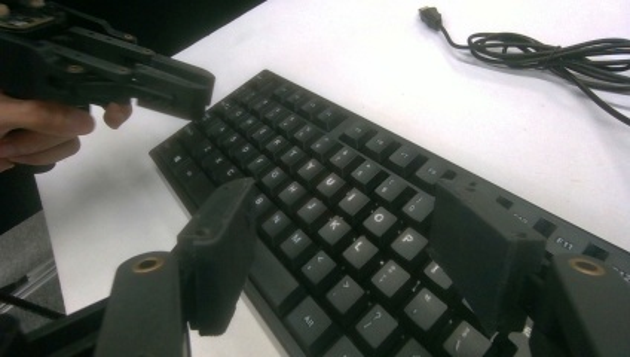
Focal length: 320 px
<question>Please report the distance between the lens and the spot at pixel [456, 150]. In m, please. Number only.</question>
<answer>0.209</answer>
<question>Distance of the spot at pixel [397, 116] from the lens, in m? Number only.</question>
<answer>0.243</answer>
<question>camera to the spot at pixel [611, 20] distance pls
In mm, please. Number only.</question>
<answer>253</answer>
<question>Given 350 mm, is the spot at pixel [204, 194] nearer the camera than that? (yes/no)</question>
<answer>yes</answer>
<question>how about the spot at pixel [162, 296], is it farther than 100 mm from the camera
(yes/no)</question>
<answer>no</answer>
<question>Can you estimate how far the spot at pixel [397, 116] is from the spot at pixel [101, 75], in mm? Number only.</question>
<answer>191</answer>
